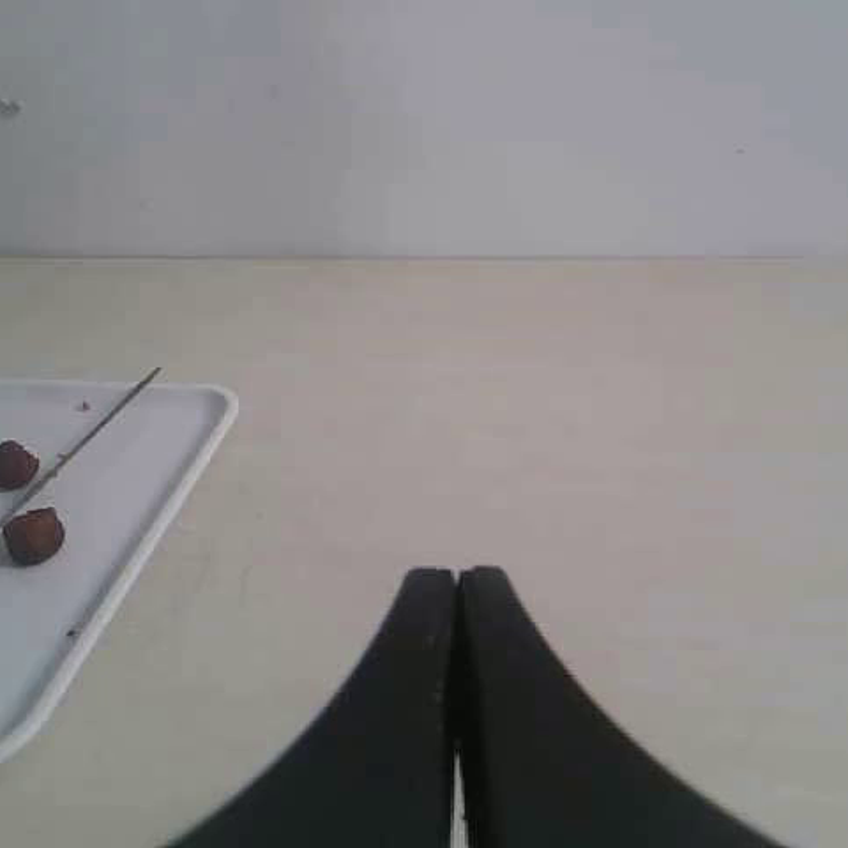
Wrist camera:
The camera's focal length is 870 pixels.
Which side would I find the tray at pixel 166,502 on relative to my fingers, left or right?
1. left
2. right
1.
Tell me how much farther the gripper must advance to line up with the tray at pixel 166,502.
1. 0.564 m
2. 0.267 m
2.
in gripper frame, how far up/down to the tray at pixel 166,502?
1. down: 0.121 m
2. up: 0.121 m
1.
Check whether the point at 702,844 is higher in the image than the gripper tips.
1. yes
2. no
2.
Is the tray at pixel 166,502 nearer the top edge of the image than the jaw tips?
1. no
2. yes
2.
